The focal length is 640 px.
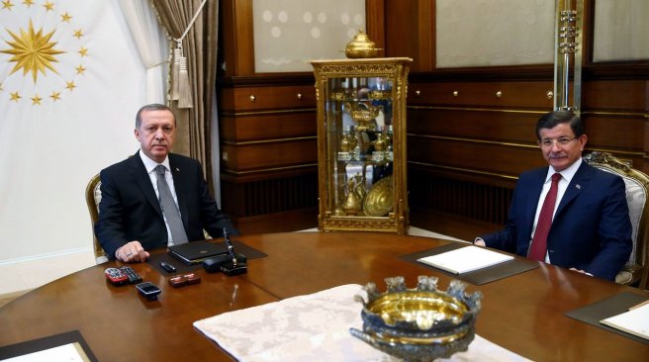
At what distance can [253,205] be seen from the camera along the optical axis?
5086 millimetres

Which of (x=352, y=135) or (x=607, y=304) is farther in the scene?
(x=352, y=135)

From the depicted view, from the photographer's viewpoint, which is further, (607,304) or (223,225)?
(223,225)

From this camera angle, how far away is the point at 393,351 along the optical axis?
3.48 feet

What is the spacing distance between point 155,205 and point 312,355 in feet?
4.66

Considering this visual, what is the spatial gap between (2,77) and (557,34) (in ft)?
11.4

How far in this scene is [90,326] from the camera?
1.56 m

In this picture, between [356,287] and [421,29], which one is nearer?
[356,287]

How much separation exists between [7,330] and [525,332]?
122 cm

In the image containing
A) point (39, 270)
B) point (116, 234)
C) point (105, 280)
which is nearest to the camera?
point (105, 280)

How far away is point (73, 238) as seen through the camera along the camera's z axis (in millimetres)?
4551

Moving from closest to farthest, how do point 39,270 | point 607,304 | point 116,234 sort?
point 607,304, point 116,234, point 39,270

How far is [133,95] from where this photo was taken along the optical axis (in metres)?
4.72

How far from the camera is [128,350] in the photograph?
1.41m

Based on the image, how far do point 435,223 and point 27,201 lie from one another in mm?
3013

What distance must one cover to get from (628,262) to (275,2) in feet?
11.3

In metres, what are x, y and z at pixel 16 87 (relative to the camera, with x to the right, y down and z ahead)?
(-2.03, -0.61, 4.23)

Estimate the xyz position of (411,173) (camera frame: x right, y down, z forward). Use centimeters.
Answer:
(71, -6, 529)

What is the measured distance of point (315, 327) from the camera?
1.49 metres

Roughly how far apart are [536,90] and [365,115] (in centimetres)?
117

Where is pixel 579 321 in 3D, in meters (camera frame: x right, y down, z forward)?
(0.58, 0.32, 1.47)

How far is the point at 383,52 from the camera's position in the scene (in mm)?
5402

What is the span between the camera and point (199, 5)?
4.79m
